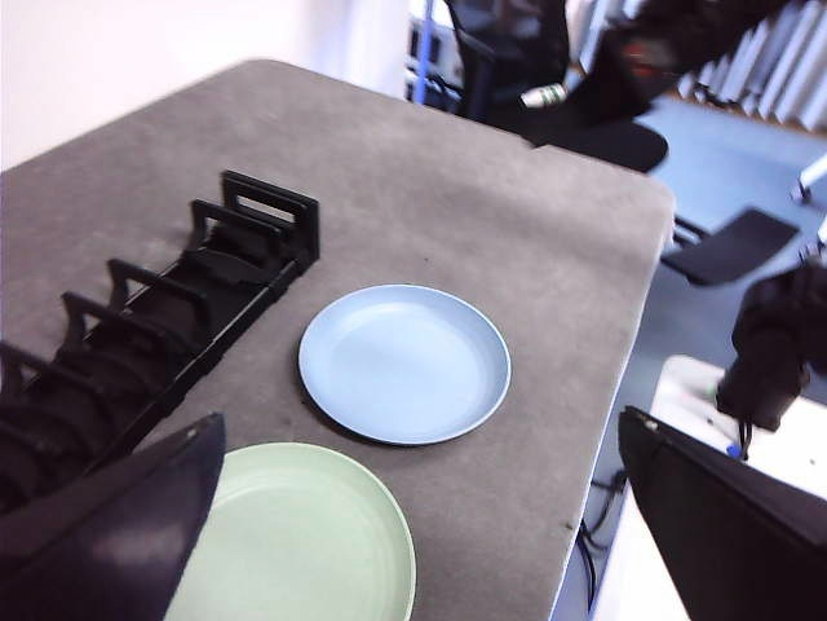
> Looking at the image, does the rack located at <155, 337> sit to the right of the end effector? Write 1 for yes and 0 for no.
0
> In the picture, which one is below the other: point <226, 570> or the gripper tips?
point <226, 570>
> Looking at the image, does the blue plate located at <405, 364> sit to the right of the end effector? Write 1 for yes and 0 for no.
0
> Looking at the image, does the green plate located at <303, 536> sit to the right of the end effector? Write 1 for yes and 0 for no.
0
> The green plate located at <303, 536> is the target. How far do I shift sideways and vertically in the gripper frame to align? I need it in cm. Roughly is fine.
left: 9 cm; down: 24 cm
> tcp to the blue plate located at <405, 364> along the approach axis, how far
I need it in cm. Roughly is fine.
41 cm
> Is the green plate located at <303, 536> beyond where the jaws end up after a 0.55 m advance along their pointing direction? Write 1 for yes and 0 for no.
0
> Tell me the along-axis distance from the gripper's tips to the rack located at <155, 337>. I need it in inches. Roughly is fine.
13 in
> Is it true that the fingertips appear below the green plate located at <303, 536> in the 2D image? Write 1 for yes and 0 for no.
0
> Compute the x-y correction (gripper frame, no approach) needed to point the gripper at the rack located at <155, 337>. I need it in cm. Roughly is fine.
left: 22 cm; down: 11 cm
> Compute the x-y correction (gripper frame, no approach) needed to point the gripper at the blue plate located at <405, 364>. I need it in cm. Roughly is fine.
left: 2 cm; down: 18 cm
